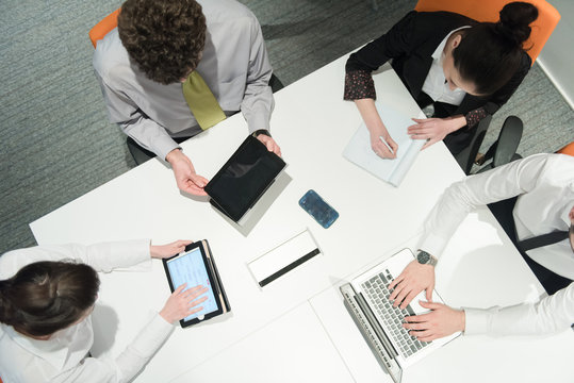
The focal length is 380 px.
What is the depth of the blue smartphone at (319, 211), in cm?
133.2
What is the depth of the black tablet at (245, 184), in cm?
126.9
